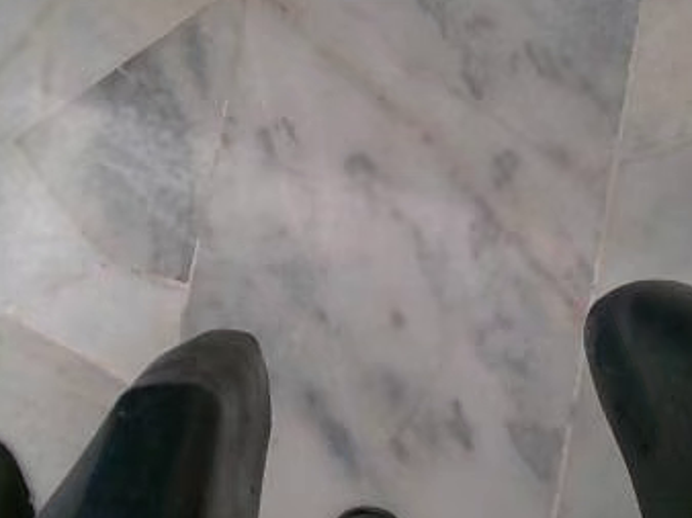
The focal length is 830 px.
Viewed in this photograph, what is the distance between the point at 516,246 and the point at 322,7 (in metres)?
0.253

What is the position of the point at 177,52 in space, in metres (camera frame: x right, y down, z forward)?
(-0.140, -0.169, 0.695)

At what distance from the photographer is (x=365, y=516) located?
0.615 meters

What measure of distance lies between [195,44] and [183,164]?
4.03 inches

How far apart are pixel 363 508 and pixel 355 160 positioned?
27.4 centimetres

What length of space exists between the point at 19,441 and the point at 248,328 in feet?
0.675

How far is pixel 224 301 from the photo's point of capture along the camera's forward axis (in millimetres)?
658

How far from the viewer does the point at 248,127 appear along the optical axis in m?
0.679

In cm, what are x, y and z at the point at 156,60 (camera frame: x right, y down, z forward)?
(-15.7, -16.3, 69.5)

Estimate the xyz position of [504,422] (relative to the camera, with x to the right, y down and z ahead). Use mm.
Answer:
(121, 126, 624)

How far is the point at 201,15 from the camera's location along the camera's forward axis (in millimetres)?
699

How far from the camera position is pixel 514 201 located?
0.652 m

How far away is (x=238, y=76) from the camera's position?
2.255ft

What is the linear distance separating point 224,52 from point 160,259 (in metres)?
0.178

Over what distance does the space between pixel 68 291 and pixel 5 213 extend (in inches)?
3.39

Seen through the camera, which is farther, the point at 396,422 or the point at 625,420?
the point at 396,422

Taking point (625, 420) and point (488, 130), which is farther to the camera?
point (488, 130)

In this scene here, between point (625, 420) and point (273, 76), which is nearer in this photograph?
point (625, 420)

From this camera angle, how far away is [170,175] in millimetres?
678

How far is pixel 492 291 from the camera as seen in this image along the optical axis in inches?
25.25

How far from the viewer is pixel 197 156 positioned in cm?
67.9
